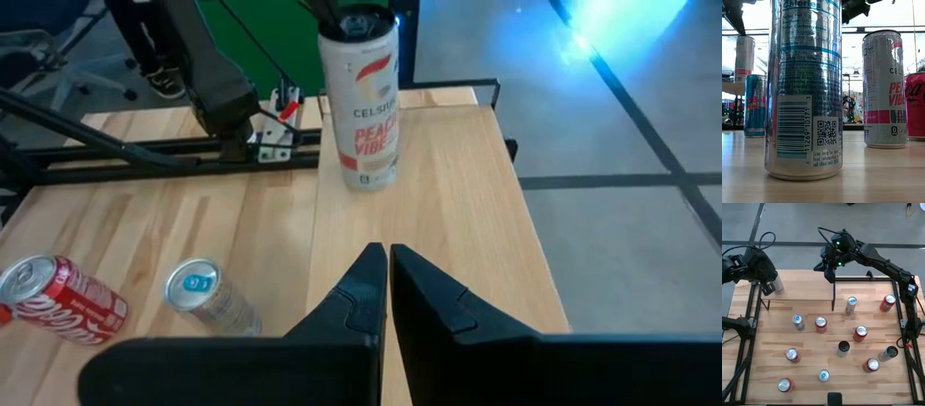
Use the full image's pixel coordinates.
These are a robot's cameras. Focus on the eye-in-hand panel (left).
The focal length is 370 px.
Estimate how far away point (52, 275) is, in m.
0.359
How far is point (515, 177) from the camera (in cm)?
35.6
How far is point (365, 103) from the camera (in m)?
0.296
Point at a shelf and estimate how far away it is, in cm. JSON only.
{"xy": [453, 192], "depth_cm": 35.0}
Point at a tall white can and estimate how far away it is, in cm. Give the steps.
Position in the image: (360, 101)
Edge pixels: (327, 97), (398, 97)
Size in pixels = 398 − 327 = 71 px
Physical size ≈ 5.8 cm
Distance from the camera = focal length × physical size / size in pixels = 370 × 5.8 / 71 = 30.2 cm
